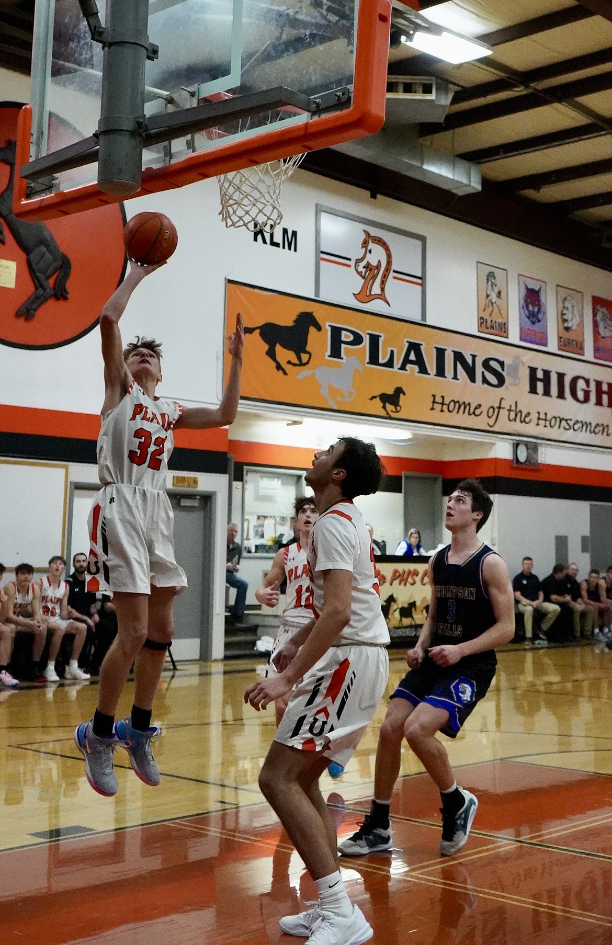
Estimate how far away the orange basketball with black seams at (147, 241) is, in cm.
423.0
